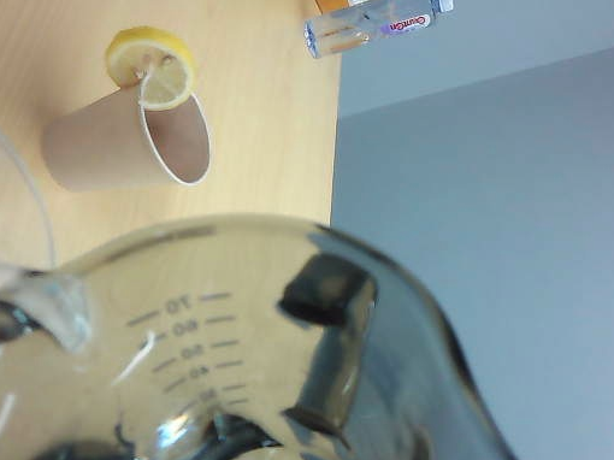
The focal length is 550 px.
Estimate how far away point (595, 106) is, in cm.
219.9
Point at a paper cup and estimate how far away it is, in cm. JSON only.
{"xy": [112, 143], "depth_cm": 34.6}
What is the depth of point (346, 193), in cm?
257.4
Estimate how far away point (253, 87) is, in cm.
69.9
